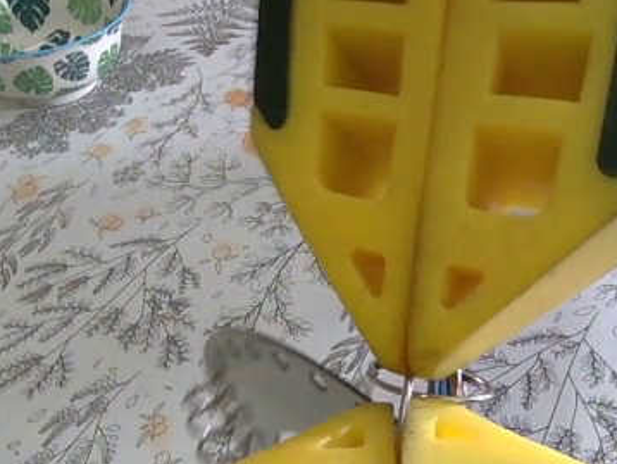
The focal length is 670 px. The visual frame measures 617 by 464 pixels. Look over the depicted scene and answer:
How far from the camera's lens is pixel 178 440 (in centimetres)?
27.0

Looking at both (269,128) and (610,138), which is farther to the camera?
(269,128)

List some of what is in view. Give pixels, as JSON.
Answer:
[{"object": "thin wire keyring", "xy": [430, 383]}, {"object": "toothed silver key", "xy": [254, 404]}]

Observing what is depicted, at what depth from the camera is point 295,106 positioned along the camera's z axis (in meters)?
0.088

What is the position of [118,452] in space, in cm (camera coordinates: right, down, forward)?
(-7.1, 8.3, 27.0)

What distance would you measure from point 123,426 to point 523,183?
23.2cm

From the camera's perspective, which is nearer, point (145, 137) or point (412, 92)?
point (412, 92)

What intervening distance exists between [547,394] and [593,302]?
0.056m

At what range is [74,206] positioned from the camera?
380 millimetres

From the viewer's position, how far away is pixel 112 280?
0.336 metres

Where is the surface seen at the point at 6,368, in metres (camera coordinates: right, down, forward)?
(-0.127, 0.057, 0.305)

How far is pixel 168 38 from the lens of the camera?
517 mm

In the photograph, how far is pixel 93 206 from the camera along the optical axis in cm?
37.9

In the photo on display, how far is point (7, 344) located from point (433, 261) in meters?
0.279

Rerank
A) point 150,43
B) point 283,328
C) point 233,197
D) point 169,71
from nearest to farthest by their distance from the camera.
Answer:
1. point 283,328
2. point 233,197
3. point 169,71
4. point 150,43

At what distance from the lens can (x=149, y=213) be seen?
0.371 metres

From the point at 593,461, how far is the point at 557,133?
0.210 metres

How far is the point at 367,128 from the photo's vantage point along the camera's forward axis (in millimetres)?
86
